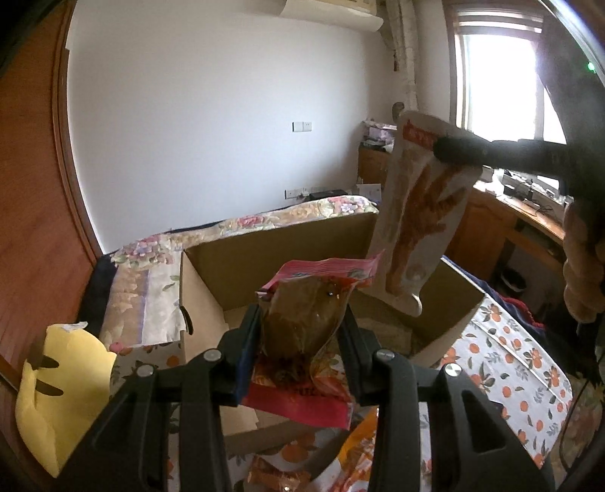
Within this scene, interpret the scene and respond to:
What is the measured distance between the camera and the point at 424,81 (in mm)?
1414

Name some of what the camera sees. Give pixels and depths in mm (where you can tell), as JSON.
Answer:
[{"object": "orange-print cloth", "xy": [510, 371]}, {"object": "white pouch", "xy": [420, 211], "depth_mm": 158}, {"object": "open cardboard box", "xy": [280, 246], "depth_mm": 332}, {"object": "red pouch", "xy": [324, 265]}, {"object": "yellow plush toy", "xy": [56, 385]}]

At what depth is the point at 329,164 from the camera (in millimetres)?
2039

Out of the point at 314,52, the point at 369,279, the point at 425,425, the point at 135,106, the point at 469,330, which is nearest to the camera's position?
the point at 369,279

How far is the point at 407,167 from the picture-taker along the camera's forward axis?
156mm

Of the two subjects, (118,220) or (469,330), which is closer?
(469,330)

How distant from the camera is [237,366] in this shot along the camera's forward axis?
0.235 ft

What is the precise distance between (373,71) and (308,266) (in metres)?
2.384

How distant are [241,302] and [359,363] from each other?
0.305 meters

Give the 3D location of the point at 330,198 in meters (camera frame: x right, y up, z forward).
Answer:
(0.174, 0.308, 1.325)

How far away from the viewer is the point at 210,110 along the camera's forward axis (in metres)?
1.409

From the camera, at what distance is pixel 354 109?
5.950ft

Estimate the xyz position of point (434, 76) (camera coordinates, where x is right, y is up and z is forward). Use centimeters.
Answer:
(113.7, 148.2, 129.9)

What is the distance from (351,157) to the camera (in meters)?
2.070

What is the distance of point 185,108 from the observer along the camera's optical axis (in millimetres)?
1320

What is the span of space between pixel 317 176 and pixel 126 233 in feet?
5.929

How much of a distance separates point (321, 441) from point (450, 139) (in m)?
0.300

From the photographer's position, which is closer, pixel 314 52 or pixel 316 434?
pixel 316 434
